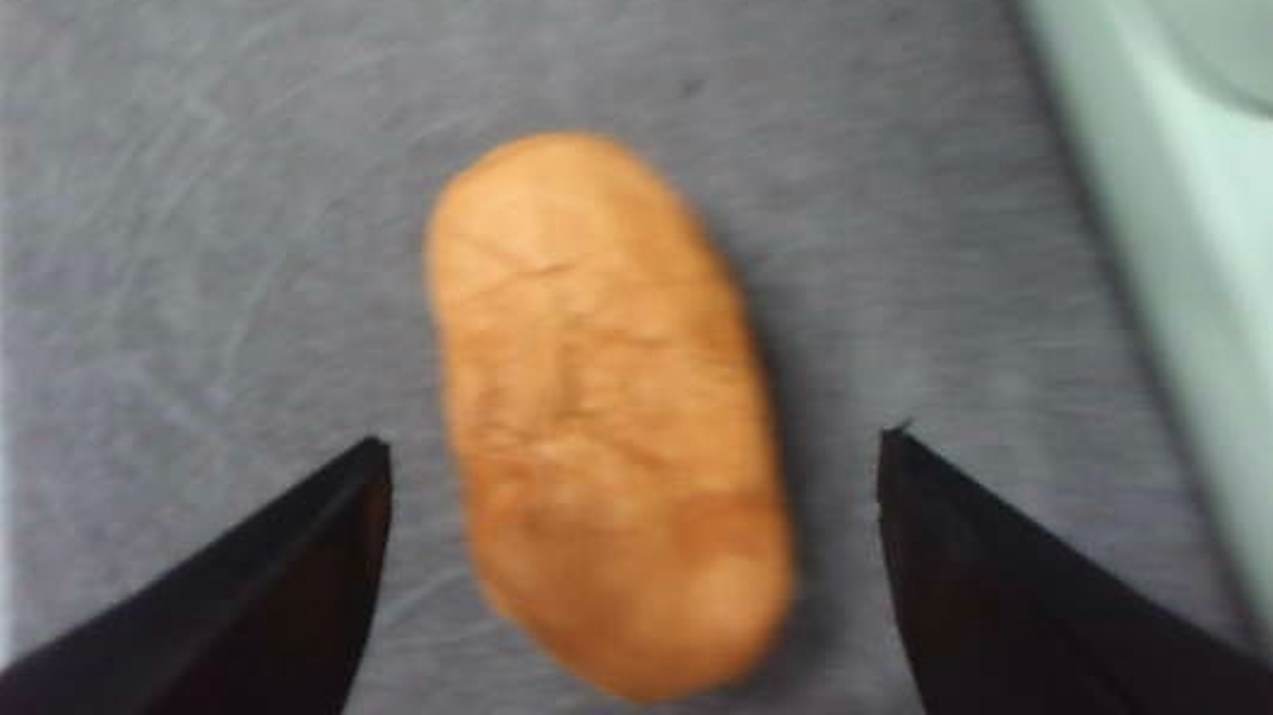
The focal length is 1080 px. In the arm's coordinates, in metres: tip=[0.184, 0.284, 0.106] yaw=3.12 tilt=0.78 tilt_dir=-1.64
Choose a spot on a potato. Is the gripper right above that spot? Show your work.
Potato: at (610, 432)
Spot straight below the gripper: (622, 519)
Gap right in the image: about -0.002 m
Gap up in the image: about 0.013 m
Image right, in the arm's axes = (cos(yaw), sin(yaw)) = (cos(3.12), sin(3.12)) = (-1.000, 0.022)
Image up, in the arm's axes = (-sin(yaw), cos(yaw)) = (-0.022, -1.000)
Move = gap right * image right + gap up * image up = -0.002 * (-1.000, 0.022) + 0.013 * (-0.022, -1.000) = (0.002, -0.013) m
Target = tip + move = (0.184, 0.284) + (0.002, -0.013) = (0.186, 0.271) m
Distance to move = sqrt(0.002^2 + (-0.013)^2) = 0.013 m
Lined up (within 0.02 m)? 0.013 < 0.02, so yes
